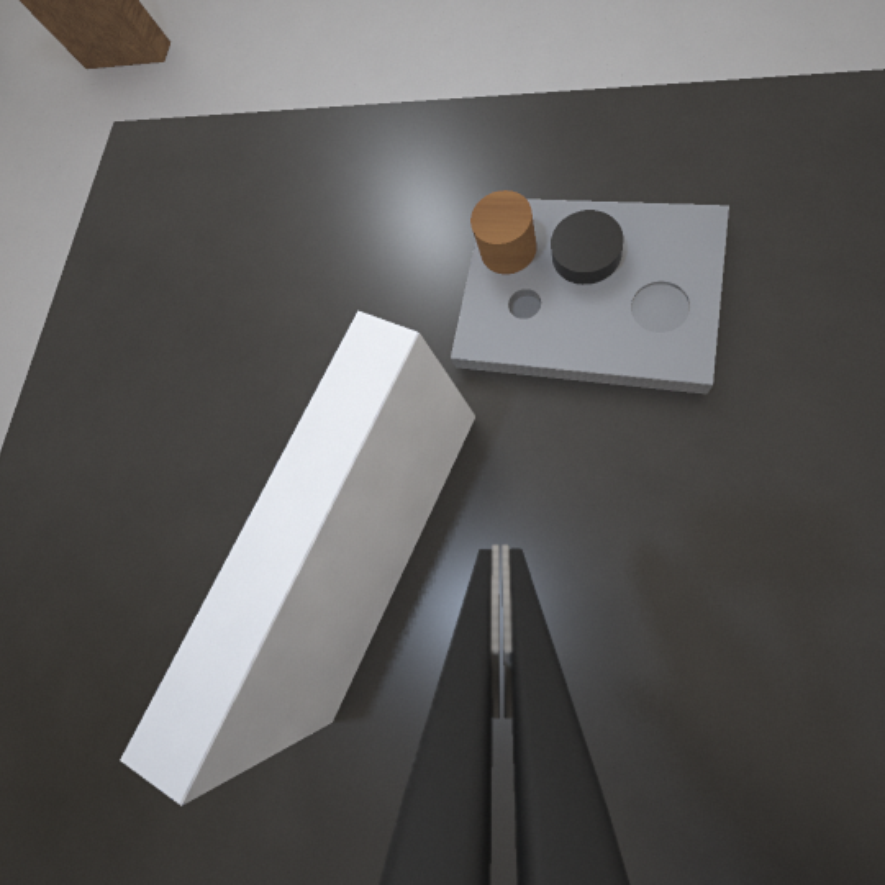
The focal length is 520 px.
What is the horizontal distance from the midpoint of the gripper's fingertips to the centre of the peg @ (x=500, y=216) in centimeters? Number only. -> 22.1
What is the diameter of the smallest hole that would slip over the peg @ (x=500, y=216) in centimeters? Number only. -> 3.9
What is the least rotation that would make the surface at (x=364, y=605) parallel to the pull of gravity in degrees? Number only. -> 0
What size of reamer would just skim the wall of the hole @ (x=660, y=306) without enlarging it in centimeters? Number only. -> 3.6
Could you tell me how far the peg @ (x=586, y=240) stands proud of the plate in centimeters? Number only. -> 1.4
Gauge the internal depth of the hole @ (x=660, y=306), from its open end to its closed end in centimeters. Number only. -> 0.3
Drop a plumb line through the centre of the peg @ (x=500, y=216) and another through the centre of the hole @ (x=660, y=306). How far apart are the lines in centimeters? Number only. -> 11.0
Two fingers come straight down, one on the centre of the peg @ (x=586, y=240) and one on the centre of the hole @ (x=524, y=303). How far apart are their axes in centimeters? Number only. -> 5.3
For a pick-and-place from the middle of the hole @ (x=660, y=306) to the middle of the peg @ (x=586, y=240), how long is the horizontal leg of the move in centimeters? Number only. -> 6.2
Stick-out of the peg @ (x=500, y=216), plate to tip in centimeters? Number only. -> 3.4
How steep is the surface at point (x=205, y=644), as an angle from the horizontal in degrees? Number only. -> 0
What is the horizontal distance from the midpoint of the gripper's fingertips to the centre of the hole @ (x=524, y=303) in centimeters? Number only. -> 17.7
